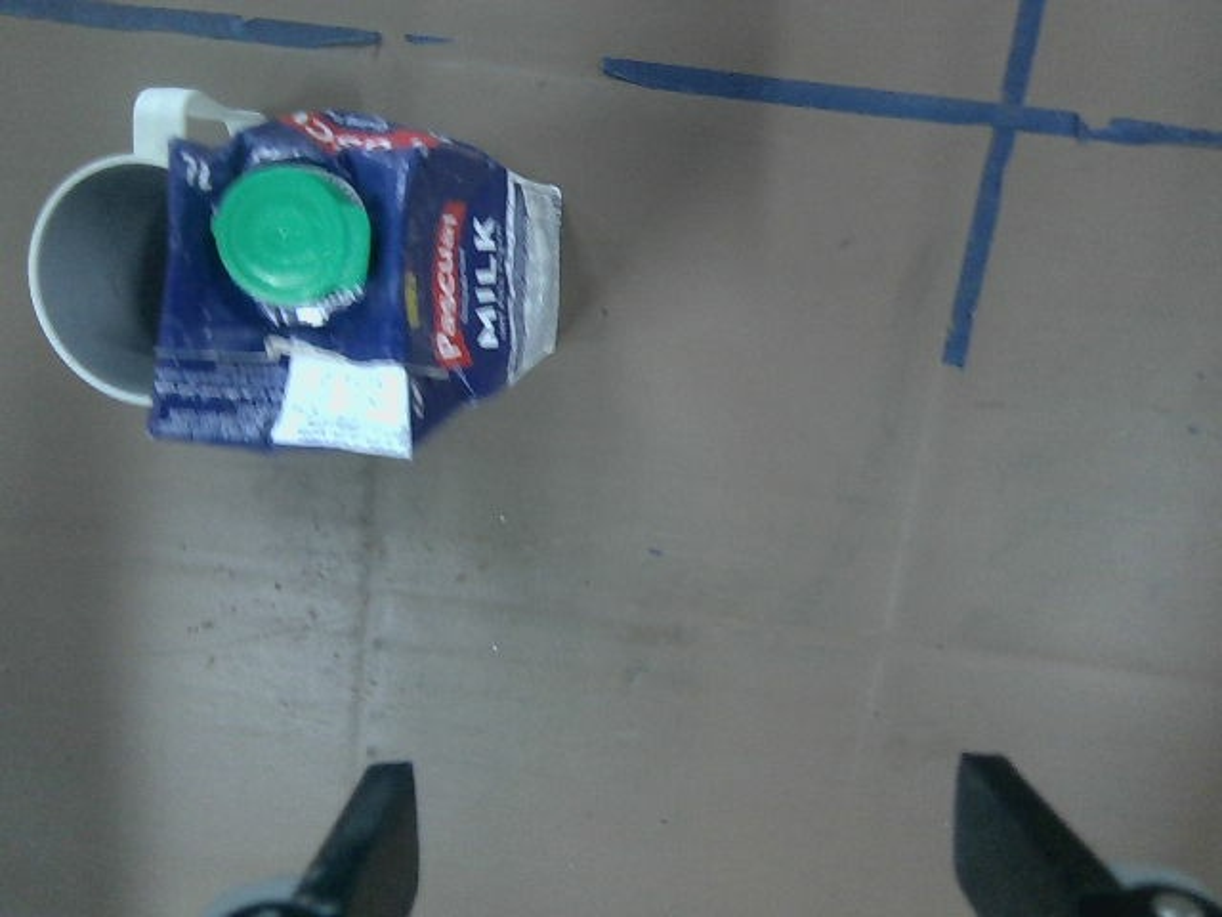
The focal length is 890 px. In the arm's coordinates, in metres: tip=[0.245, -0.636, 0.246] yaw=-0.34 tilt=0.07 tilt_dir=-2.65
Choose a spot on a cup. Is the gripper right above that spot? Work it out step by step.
Cup: pixel (96, 266)
Where the gripper would land: (668, 498)
Error right in the picture ≈ -0.205 m
Error up in the picture ≈ 0.103 m
Picture right, in the arm's axes = (cos(yaw), sin(yaw)) = (cos(-0.34), sin(-0.34)) = (0.943, -0.333)
Picture up, in the arm's axes = (-sin(yaw), cos(yaw)) = (0.333, 0.943)
Move = error right × picture right + error up × picture up = -0.205 × (0.943, -0.333) + 0.103 × (0.333, 0.943) = (-0.159, 0.165) m
Target = tip + move = (0.245, -0.636) + (-0.159, 0.165) = (0.086, -0.471) m
Length of the move = √((-0.159)² + 0.165²) = 0.229 m
Lined up (within 0.02 m)? 0.229 ≥ 0.02, so no
